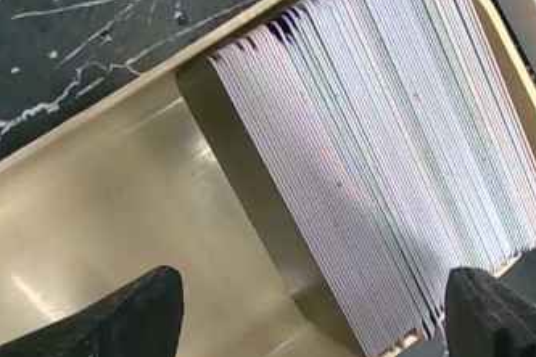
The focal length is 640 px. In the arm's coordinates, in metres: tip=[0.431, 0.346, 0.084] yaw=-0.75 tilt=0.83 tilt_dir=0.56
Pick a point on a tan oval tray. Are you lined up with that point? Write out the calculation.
Tan oval tray: pixel (147, 182)
Going straight down, the gripper lands at: (300, 267)
Error right in the image ≈ -0.037 m
Error up in the image ≈ 0.019 m
Image right, in the arm's axes = (cos(yaw), sin(yaw)) = (cos(-0.75), sin(-0.75)) = (0.732, -0.682)
Image up, in the arm's axes = (-sin(yaw), cos(yaw)) = (0.682, 0.732)
Move = error right × image right + error up × image up = -0.037 × (0.732, -0.682) + 0.019 × (0.682, 0.732) = (-0.014, 0.039) m
Goal = tip + move = (0.431, 0.346) + (-0.014, 0.039) = (0.417, 0.385) m
Distance to move = √((-0.014)² + 0.039²) = 0.041 m
Lined up (within 0.02 m)? 0.041 ≥ 0.02, so no
